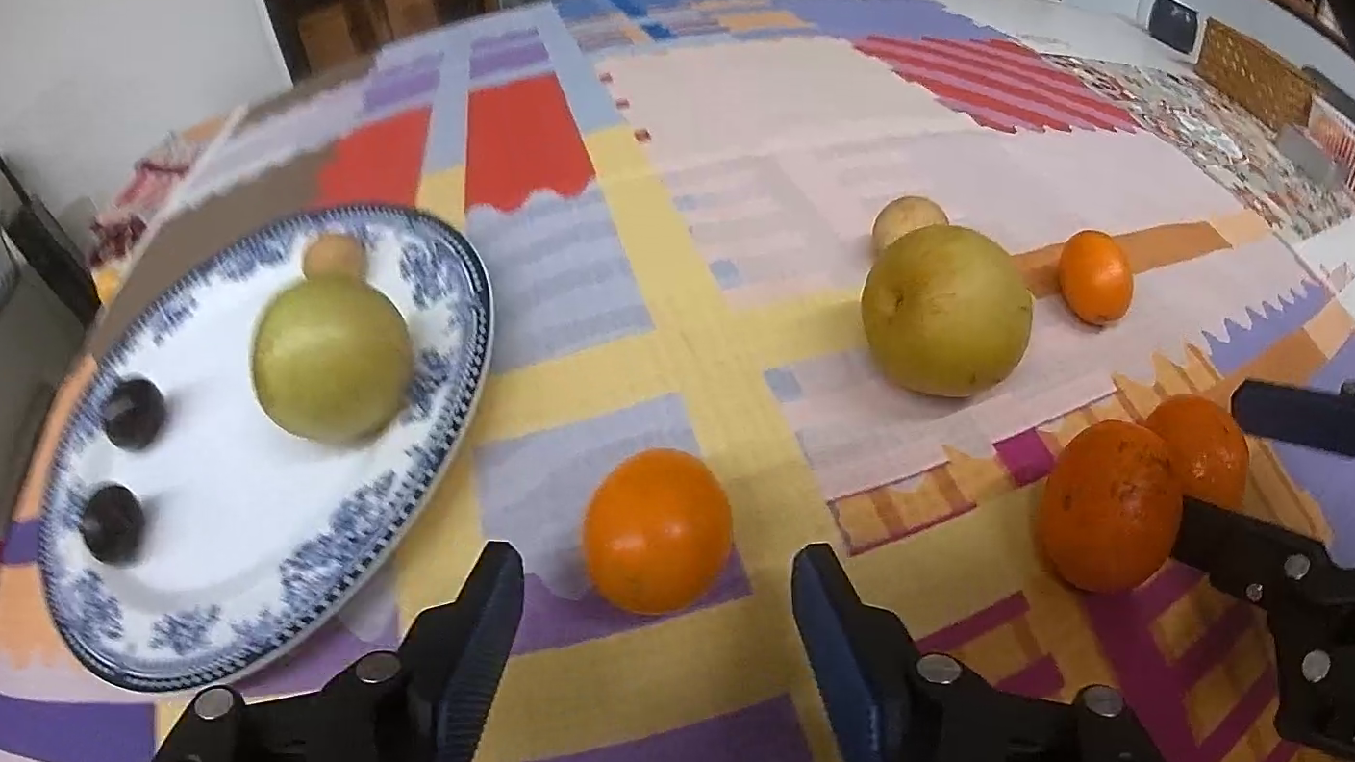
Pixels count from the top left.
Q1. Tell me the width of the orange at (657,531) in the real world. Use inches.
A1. I'd put it at 1.3 inches.

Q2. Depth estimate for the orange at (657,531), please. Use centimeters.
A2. 11.5 centimeters.

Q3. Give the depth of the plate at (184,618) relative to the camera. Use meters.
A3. Estimated at 0.121 meters.

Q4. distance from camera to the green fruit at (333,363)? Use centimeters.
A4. About 13.7 centimeters.

